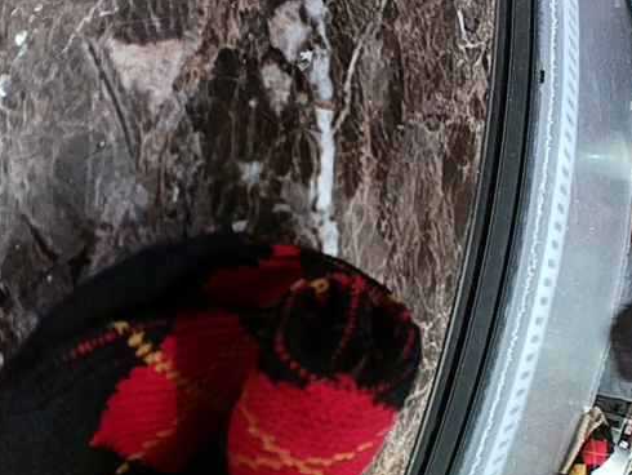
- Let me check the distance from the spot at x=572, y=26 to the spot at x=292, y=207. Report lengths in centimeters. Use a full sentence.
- In the real scene, the spot at x=572, y=26 and the spot at x=292, y=207 are separated by 25.7 centimeters, point to point.
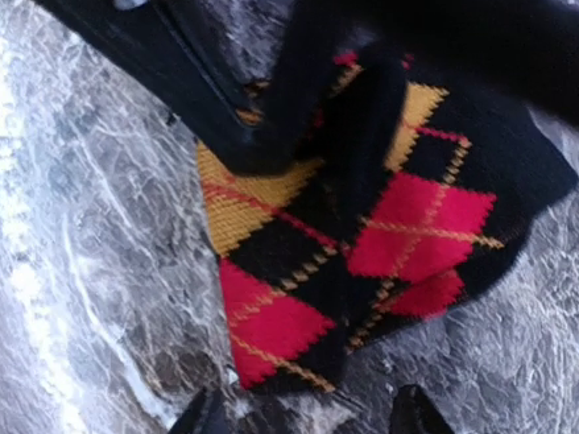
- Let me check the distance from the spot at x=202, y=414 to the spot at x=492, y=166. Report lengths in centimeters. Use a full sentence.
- In the real scene, the spot at x=202, y=414 and the spot at x=492, y=166 are separated by 11.3 centimeters, point to point.
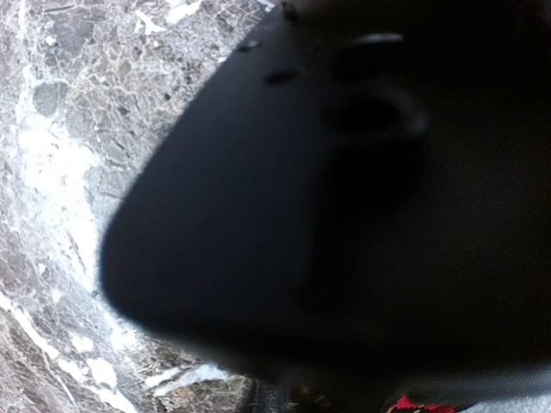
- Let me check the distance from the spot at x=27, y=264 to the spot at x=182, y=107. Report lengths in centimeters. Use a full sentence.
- In the real scene, the spot at x=27, y=264 and the spot at x=182, y=107 are separated by 7.3 centimeters, point to point.
